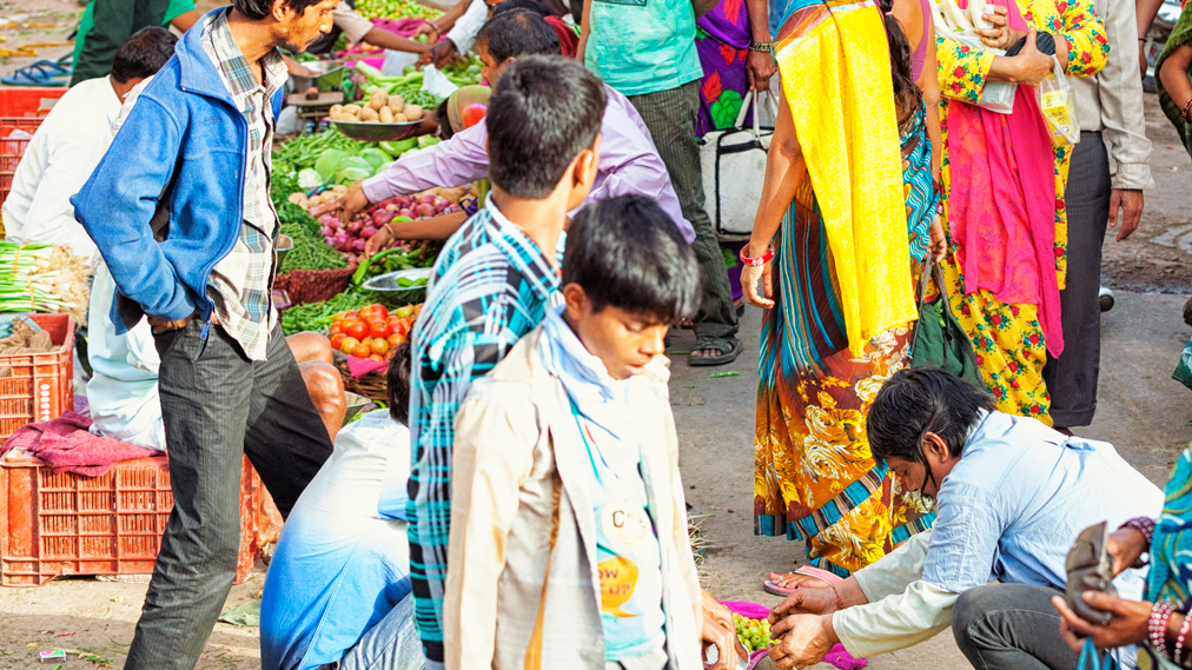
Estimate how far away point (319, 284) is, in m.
12.187
